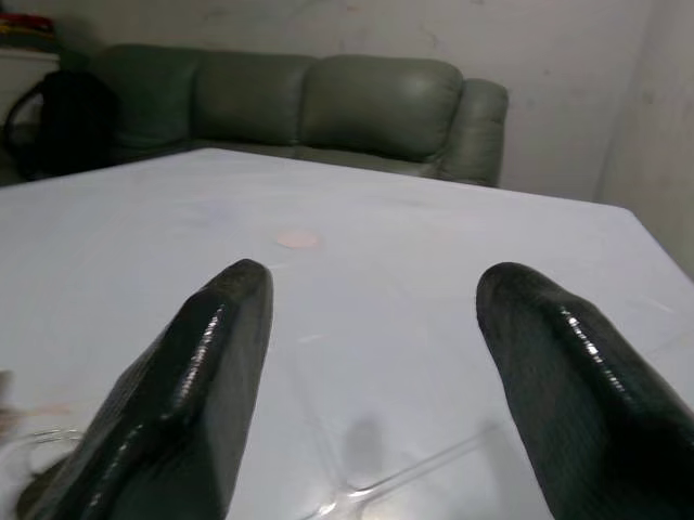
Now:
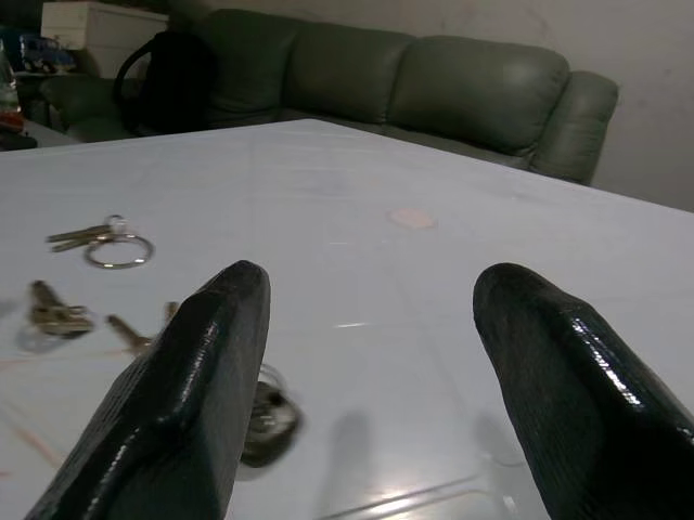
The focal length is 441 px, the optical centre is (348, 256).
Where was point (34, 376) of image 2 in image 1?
out of view
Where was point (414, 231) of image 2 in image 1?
[301, 251]
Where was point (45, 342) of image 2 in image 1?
out of view
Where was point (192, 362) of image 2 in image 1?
on the gripper
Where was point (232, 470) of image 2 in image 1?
on the gripper
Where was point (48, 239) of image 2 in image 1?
out of view
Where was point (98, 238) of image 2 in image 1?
out of view
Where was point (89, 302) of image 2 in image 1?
out of view
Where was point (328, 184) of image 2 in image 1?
[216, 214]
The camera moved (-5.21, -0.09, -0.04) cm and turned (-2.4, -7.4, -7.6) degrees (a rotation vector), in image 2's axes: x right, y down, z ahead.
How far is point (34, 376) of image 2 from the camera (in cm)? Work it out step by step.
Match in image 1: out of view, so can't triangulate
Depth by eye: about 19.2 cm
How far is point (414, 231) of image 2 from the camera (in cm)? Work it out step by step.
Match in image 1: (301, 251)
Lens distortion: small
Without the rotation = (301, 251) rotated by (2.4, 7.4, 7.6) degrees = (360, 230)
Disparity in x = 360 - 414 = -54 px
Pixels from centre = 360 - 348 = 12 px
Depth = (focal length * move right - pixels from centre * move ahead) / disparity = (441 * (-5.21) - 12 * (-0.04)) / (-54) = (-2297.61 - (-0.48)) / (-54) = -2297.13 / (-54) = 42.5 cm
